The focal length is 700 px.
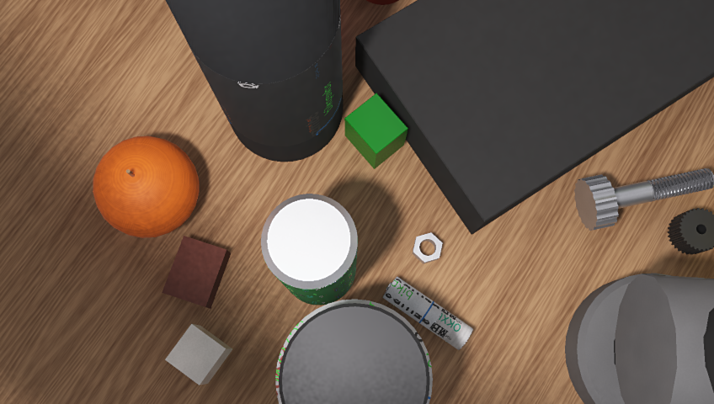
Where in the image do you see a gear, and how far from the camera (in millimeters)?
[692, 231], 497 millimeters

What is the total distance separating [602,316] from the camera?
469 millimetres

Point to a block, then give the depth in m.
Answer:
(199, 354), 0.467 m

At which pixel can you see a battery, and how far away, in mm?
(428, 313), 485 mm

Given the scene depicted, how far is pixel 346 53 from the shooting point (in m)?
0.55

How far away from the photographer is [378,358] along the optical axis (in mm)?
374

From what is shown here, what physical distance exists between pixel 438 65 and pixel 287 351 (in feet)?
0.75

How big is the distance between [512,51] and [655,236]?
174 millimetres

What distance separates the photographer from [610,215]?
48.6cm

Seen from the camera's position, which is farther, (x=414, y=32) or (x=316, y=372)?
(x=414, y=32)

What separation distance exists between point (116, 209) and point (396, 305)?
200mm

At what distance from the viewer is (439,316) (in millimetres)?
484

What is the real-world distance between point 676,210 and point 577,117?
0.12 m

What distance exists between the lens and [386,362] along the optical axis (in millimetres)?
374

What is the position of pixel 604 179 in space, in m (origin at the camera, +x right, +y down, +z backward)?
(0.175, -0.016, -0.492)

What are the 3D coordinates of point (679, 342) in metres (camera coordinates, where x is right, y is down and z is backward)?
(0.160, 0.070, -0.346)

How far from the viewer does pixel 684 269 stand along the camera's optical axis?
51.1 cm

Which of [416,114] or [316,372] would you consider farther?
[416,114]

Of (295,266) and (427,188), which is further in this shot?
(427,188)

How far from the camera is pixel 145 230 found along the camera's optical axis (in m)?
0.47
